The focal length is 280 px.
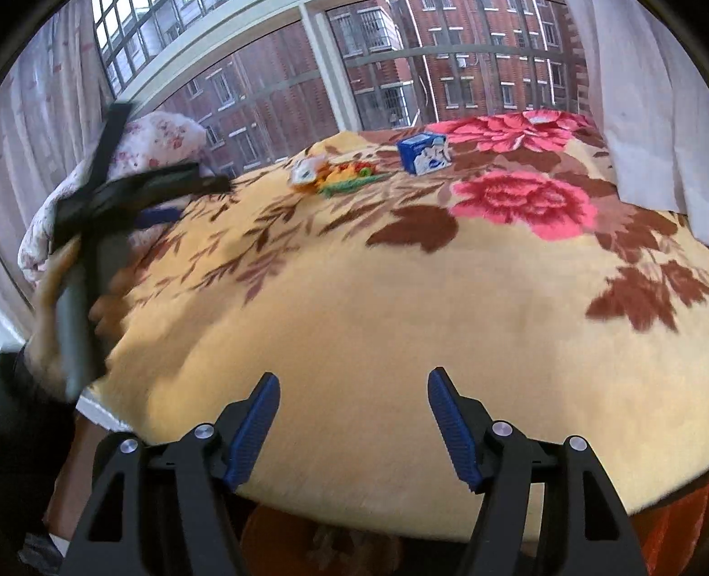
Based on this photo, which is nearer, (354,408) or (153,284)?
(354,408)

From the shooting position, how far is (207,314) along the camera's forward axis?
0.860 ft

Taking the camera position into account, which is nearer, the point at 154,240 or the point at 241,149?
the point at 154,240

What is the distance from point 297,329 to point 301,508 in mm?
130

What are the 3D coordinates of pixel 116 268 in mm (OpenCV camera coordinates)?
(-180, -19, 154)

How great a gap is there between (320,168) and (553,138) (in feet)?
1.541

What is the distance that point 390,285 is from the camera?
237 millimetres

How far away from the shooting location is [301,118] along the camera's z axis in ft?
2.369

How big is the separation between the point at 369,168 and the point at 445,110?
385 mm

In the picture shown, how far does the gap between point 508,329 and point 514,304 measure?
0.087ft

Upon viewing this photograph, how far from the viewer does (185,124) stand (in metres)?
0.586

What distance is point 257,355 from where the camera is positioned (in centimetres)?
19.2

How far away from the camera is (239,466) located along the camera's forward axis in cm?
6.3

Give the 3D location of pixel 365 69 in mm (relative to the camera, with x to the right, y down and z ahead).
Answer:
(27, -558, 547)

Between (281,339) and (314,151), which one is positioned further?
(314,151)

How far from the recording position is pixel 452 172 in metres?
0.388

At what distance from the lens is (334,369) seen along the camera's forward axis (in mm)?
169

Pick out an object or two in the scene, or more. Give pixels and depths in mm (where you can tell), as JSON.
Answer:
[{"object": "white curtain", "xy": [647, 92]}, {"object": "rolled white floral quilt", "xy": [161, 142], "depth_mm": 519}, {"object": "orange bag", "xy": [683, 523]}, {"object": "orange bin", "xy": [320, 550]}, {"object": "blue carton", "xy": [424, 153], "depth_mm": 389}]
